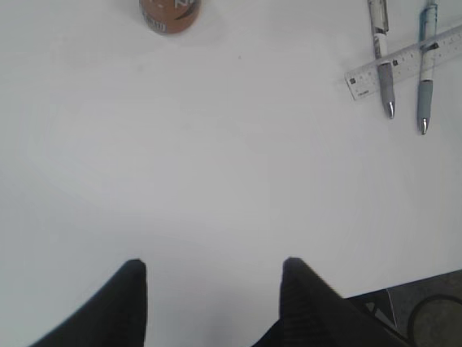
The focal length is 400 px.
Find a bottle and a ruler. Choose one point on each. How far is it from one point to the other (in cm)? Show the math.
Bottle: at (168, 16), depth ≈ 35.9 cm
Ruler: at (362, 81), depth ≈ 41.4 cm
Offset across the image ≈ 19.9 cm
Depth offset = 41.4 - 35.9 = 5.5 cm
Total distance = sqrt(offset across the image^2 + depth offset^2) = sqrt(19.9^2 + 5.5^2) = 20.6 cm
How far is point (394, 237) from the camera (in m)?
0.407
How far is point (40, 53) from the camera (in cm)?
38.1
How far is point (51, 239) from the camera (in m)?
0.370
